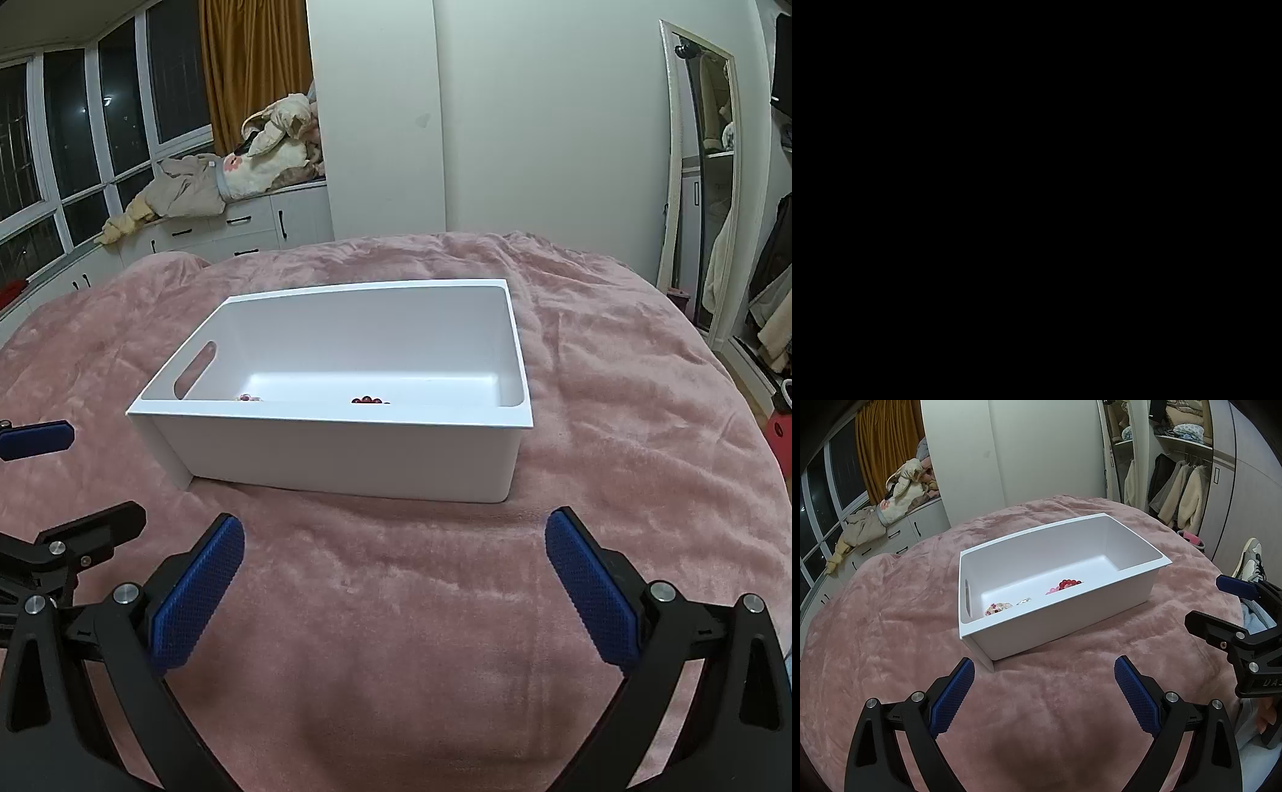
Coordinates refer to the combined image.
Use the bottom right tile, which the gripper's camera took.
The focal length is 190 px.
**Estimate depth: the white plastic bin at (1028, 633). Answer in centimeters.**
22.9 cm.

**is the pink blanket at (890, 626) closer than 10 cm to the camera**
No.

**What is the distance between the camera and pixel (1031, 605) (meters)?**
0.189 m.

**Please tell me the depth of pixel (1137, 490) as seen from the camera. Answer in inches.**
55.9 in.

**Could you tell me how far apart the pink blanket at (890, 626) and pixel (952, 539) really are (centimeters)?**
34.0 cm.

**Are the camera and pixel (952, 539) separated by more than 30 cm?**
Yes.

